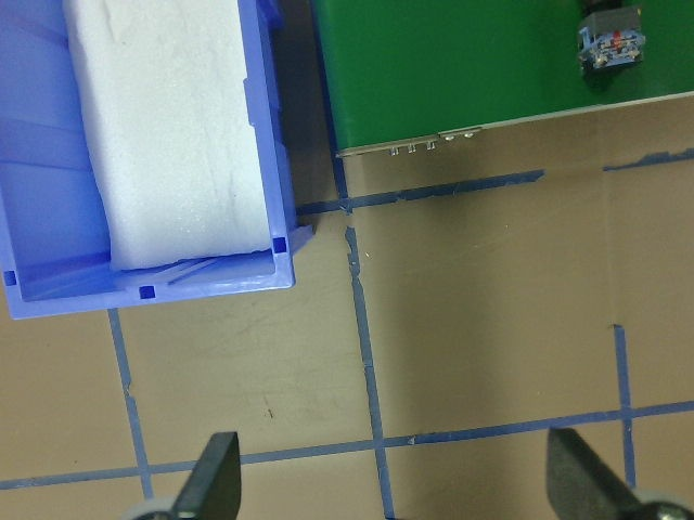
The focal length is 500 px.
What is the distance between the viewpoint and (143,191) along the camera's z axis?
1.453 ft

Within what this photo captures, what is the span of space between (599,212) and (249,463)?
1.361ft

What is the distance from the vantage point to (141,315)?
49.1cm

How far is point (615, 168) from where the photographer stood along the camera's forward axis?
458 mm

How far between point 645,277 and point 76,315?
0.546 m

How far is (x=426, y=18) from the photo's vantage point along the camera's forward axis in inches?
14.92

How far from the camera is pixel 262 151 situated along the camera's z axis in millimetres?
331

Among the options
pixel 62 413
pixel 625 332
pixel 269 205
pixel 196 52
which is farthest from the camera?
pixel 62 413

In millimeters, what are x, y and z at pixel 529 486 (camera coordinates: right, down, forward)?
(178, 223, 498)

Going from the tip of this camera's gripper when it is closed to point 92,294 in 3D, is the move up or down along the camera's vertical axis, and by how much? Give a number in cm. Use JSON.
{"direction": "up", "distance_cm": 3.5}

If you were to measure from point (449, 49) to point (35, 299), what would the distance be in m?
0.352

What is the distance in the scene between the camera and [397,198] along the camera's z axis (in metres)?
0.468

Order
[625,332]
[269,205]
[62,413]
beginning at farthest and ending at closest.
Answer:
[62,413]
[625,332]
[269,205]

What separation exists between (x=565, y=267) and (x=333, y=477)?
1.002 feet

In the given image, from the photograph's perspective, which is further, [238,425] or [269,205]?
[238,425]

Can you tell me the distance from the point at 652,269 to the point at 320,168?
323 mm

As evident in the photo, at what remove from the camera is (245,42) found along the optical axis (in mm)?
324

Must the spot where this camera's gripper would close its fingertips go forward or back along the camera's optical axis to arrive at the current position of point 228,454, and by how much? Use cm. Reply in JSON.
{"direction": "back", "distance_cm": 2.7}

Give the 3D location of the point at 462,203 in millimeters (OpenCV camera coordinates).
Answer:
(104, -55, 466)

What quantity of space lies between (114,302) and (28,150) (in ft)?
0.453

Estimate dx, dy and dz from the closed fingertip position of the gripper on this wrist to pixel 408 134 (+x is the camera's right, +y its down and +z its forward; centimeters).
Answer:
(3.2, -15.6, 22.8)

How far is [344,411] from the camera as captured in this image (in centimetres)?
49.5

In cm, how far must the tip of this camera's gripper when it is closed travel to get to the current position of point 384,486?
38.2

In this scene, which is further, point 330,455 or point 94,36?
point 330,455

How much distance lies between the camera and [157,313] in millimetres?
490

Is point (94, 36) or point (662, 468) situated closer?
point (94, 36)

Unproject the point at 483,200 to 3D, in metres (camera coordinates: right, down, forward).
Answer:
(0.123, -0.057, 0.465)
